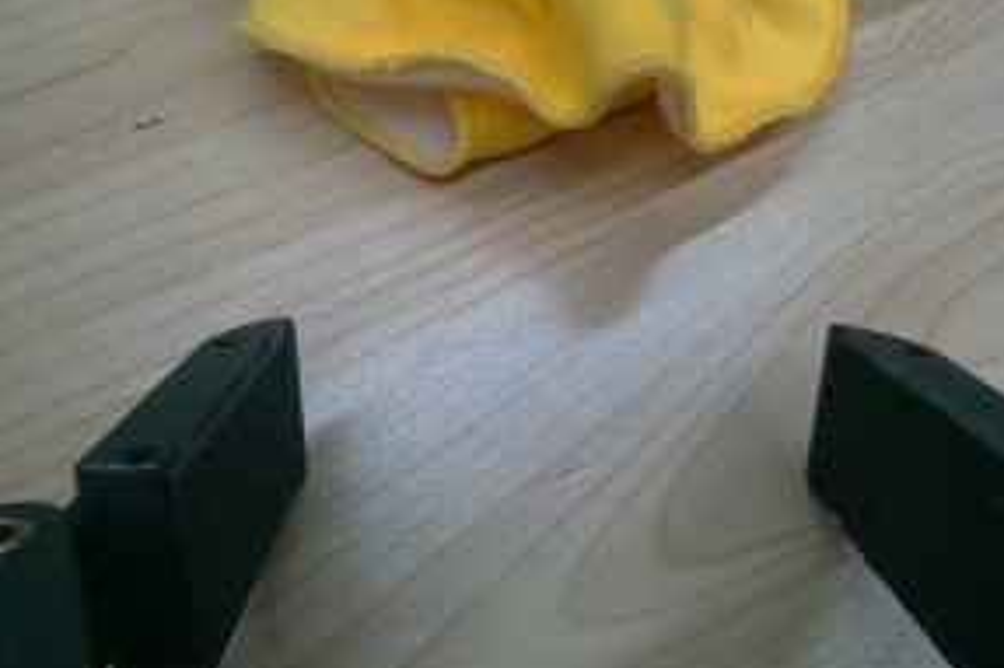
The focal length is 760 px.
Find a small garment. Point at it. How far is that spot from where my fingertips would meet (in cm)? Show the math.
Where the fingertips would meet: at (551, 379), depth ≈ 11.4 cm
Small garment: at (484, 22), depth ≈ 12.8 cm
Ahead = object depth - fingertip depth = 12.8 - 11.4 = 1.4 cm
Right of the fingertips ≈ -1.0 cm
Down from the fingertips ≈ -5.9 cm
Straight-line distance = sqrt(ahead^2 + right^2 + down^2) = sqrt(1.4^2 + (-1.0)^2 + (-5.9)^2) = 6.1 cm
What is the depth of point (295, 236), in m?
0.123
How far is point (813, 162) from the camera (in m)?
0.132
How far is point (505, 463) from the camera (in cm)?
10.5
